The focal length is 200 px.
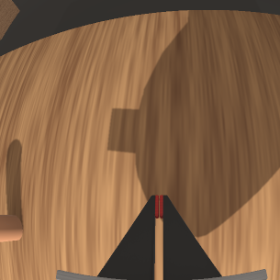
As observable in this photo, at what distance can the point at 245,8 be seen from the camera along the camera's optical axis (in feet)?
3.971

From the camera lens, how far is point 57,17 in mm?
1785

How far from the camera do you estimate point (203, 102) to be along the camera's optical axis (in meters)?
0.165

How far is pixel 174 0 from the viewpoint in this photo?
55.32 inches

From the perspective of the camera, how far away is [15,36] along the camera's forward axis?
6.422ft

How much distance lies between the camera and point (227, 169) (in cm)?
14.3

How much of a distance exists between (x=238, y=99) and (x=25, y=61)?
299 mm

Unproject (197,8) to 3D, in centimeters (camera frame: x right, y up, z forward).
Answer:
(42.4, 106.7, 131.1)

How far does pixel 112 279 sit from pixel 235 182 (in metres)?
0.112

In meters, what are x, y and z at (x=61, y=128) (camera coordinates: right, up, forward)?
(-0.081, 0.012, 0.196)

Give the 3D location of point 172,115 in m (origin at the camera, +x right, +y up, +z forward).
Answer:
(0.028, 0.021, 0.169)

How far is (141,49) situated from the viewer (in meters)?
0.202

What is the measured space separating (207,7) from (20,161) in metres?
1.682

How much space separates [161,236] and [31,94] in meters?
0.221

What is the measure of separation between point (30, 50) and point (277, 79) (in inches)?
13.36

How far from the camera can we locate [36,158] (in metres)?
0.194

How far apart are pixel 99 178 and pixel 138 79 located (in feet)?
0.329

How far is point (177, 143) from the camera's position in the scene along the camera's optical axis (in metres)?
0.160
